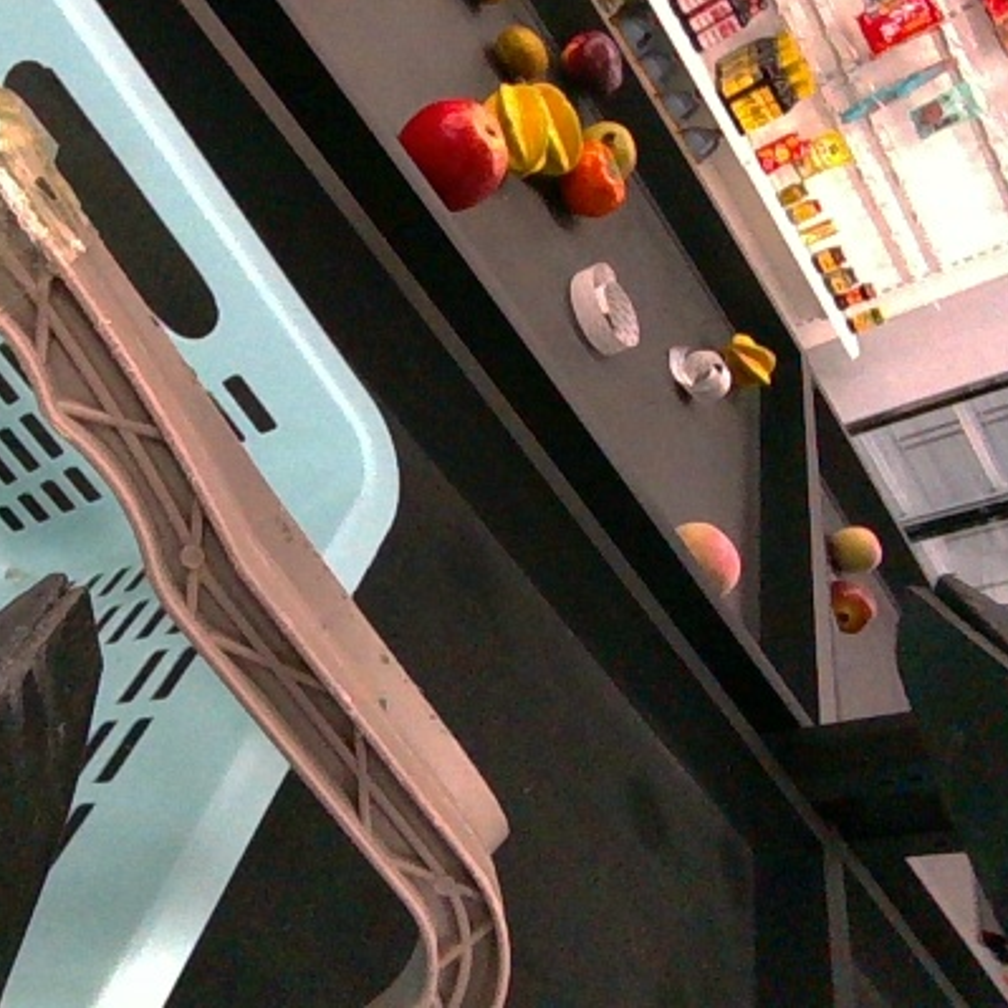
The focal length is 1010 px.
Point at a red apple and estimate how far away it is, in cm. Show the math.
Pixel: (456, 147)
Edge pixels: (429, 104), (491, 193)
Apparent size = √((491 - 429)² + (193 - 104)²) = 108 px
Real size ≈ 9.7 cm
Depth = focal length · real size / apparent size = 1010 · 9.7 / 108 = 90.7 cm
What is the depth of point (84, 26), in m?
0.312
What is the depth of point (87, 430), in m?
0.113
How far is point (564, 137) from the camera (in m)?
1.155
